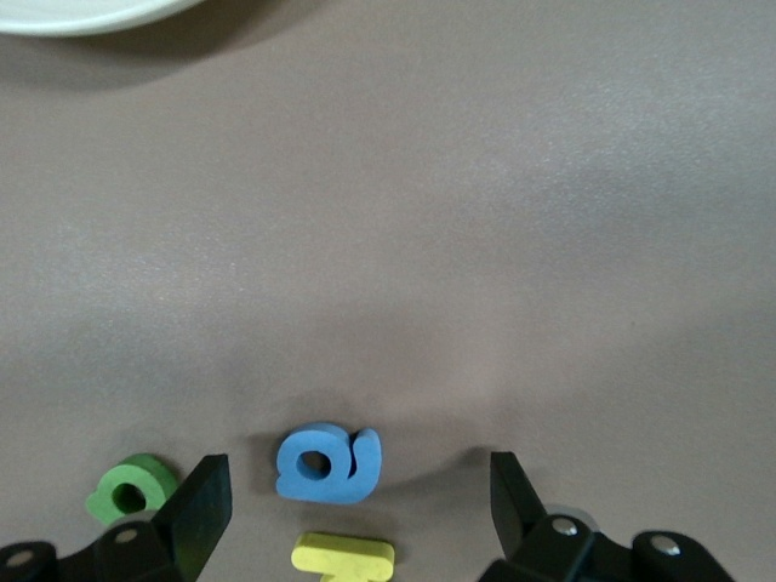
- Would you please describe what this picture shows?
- The picture shows a robot gripper's black fingers over a plain greyish surface with a few colourful letter-like pieces near the bottom and the edge of a white rounded object at the top left.
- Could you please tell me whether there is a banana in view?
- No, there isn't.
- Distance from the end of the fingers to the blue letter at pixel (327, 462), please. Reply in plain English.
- 1.3 cm from the fingertips.
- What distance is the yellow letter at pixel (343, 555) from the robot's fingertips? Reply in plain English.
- The gap is 2.9 cm.
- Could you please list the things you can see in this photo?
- There is a blue letter, a green rounded piece, a yellow piece, two black gripper fingers and part of a white rounded object on a greyish surface.
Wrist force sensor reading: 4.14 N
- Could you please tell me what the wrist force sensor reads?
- The wrist force sensor reads 4.14 N.
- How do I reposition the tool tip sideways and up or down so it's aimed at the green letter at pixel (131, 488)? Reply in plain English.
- 7.9 cm to the left and 0.7 cm down.
